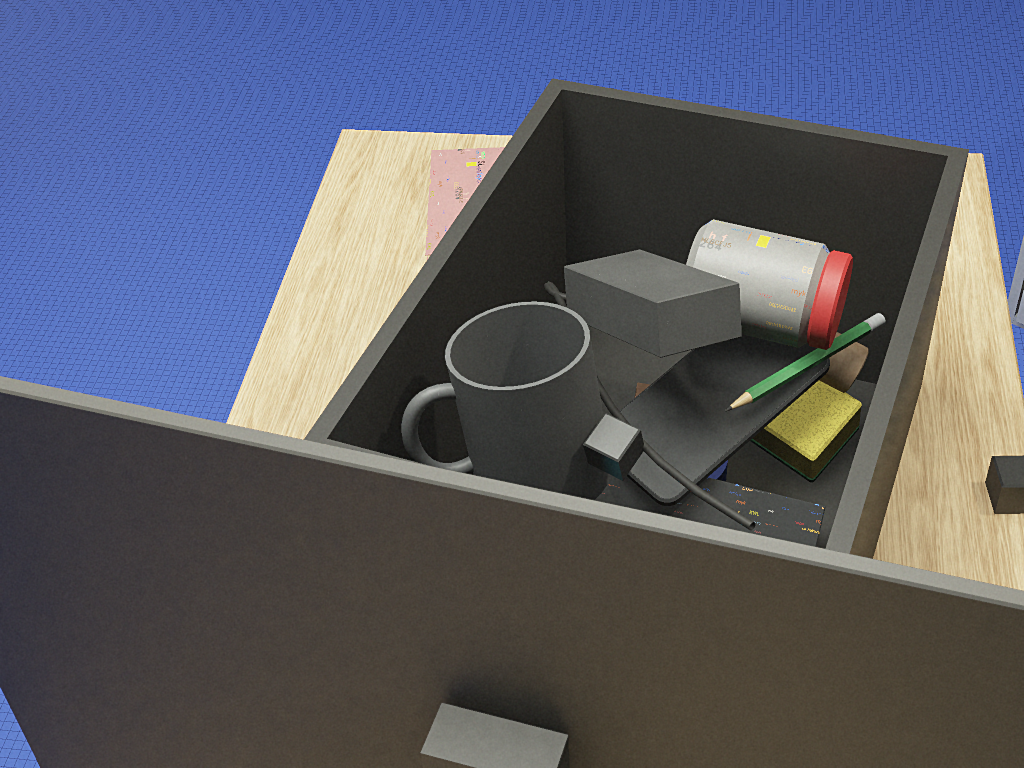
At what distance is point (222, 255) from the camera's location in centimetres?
270.5

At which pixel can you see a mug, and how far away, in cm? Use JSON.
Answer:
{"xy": [521, 417], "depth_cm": 83.3}

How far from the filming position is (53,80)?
3.19 m

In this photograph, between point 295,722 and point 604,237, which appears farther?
point 604,237

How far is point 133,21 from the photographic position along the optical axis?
11.037 feet

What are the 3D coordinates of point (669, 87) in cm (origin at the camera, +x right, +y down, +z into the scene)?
(33.1, -62.4, 305.1)

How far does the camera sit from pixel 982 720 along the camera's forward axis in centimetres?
50.3

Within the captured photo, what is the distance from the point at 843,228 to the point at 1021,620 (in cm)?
61.4

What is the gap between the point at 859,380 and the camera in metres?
1.13

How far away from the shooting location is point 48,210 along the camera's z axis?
9.302ft

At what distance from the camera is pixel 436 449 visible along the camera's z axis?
977 millimetres

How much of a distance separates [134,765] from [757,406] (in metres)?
0.47

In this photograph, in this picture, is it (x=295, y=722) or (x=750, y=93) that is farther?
(x=750, y=93)

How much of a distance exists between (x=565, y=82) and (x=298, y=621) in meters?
0.57

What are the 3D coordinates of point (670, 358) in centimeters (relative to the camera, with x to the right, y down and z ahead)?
(12.7, -2.0, 116.0)

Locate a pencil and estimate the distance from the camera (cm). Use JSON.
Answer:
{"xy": [808, 361], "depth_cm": 97.9}

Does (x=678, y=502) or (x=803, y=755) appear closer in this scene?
(x=803, y=755)

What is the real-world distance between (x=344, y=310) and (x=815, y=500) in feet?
1.41

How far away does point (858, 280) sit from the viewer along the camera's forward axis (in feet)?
3.50
